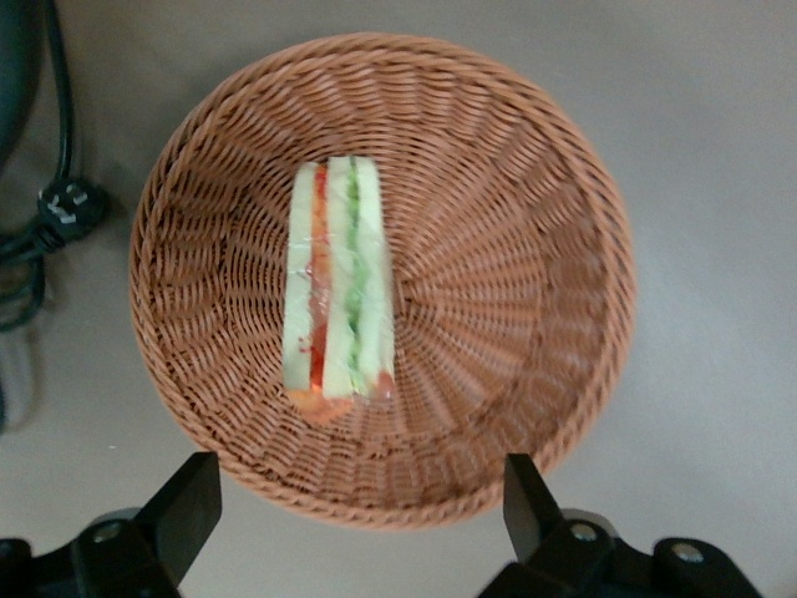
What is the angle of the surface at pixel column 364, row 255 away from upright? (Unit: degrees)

41

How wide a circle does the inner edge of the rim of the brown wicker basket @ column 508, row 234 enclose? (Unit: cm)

27

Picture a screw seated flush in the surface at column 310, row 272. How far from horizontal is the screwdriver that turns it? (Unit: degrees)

44

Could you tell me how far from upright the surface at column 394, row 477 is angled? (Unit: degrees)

29

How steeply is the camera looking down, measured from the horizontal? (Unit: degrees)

77

